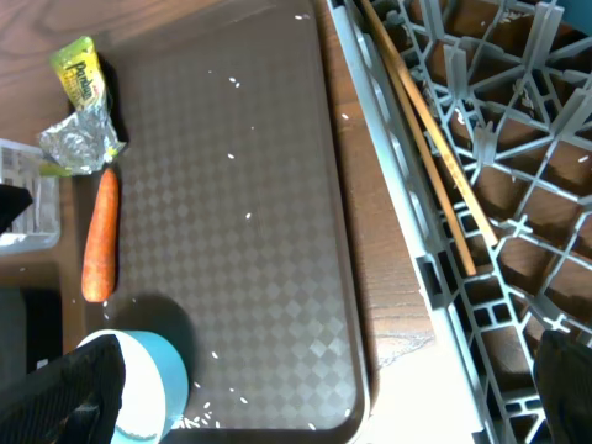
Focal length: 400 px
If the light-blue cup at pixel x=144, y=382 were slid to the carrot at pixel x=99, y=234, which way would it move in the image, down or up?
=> up
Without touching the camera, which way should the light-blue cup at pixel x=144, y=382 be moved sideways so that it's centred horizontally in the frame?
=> right
